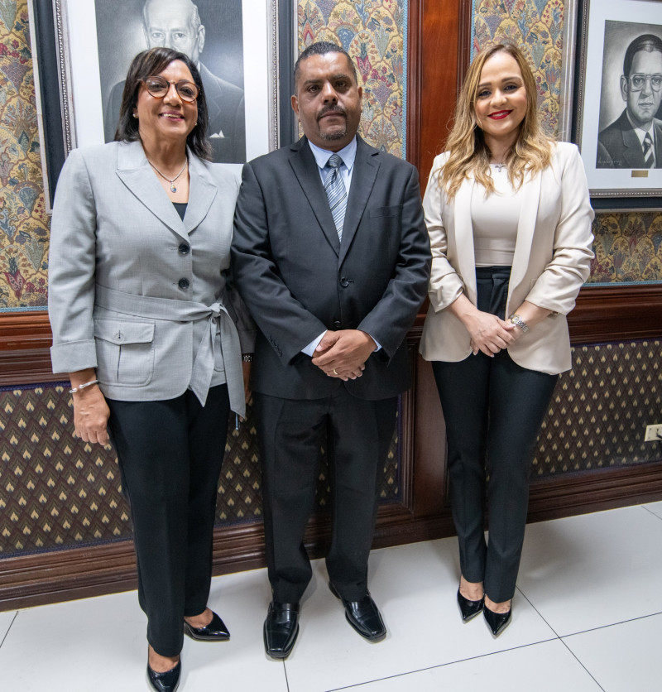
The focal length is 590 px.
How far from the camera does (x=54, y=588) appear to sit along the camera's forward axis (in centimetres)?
219

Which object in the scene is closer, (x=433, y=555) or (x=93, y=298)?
(x=93, y=298)

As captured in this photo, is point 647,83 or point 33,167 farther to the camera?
point 647,83

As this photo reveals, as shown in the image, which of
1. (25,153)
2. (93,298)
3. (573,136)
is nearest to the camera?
(93,298)

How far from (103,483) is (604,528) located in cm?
217

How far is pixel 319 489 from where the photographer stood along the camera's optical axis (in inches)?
95.7

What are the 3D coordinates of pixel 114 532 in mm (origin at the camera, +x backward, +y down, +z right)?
(-2240, 712, -826)

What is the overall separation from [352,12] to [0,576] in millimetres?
2408

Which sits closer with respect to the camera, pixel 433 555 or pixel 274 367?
pixel 274 367

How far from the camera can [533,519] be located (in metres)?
2.72

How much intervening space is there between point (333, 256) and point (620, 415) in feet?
5.96

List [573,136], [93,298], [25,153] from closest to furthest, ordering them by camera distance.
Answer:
[93,298], [25,153], [573,136]

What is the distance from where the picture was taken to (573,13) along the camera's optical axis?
7.54 feet

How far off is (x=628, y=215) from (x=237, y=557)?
7.32 ft

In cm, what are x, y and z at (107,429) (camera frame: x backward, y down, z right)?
(-168, 24, -64)

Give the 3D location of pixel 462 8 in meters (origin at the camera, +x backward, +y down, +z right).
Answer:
(-2.18, -1.25, 0.49)

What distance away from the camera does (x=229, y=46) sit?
200cm

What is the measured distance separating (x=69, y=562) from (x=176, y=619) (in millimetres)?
661

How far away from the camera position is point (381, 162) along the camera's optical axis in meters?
1.82

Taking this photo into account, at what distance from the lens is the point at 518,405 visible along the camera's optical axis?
1928 millimetres

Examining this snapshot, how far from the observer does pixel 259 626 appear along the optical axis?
2.08 m

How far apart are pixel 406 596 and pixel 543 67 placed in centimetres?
214

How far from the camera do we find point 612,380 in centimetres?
271
